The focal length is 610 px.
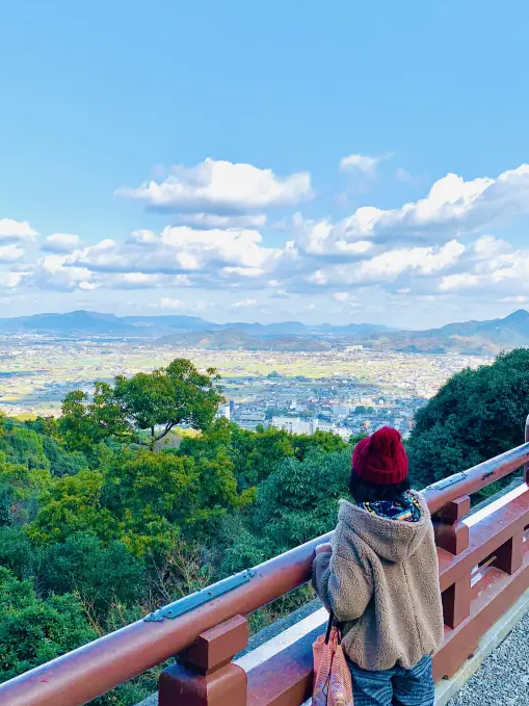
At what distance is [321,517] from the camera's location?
40.7 ft

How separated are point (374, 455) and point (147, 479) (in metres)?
16.3

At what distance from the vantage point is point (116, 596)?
1389cm

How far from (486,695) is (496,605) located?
52cm

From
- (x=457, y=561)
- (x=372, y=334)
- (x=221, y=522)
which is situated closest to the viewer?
(x=457, y=561)

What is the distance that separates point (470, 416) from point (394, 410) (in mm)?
18006

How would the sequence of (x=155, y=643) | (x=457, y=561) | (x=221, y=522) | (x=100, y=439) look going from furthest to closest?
(x=100, y=439)
(x=221, y=522)
(x=457, y=561)
(x=155, y=643)

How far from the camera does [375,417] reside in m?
27.8

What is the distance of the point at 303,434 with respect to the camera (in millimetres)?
21588

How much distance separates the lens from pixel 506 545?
338 cm

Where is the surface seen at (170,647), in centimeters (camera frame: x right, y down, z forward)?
(-22, 69, 142)

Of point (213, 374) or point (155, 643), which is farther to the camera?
point (213, 374)

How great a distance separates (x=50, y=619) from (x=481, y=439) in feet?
31.4

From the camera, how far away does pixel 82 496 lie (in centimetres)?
1776

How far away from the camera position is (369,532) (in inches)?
66.5

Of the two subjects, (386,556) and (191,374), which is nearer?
(386,556)

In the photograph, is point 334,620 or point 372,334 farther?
point 372,334

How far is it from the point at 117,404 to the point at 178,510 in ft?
27.5

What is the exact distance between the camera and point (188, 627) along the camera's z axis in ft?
4.80

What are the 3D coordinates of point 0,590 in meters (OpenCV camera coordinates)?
(-4.91, 4.42, 11.31)

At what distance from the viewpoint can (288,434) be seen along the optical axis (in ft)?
70.0

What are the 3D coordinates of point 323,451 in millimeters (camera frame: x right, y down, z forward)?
(1856, 3107, 18969)

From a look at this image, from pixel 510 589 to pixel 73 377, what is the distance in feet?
254
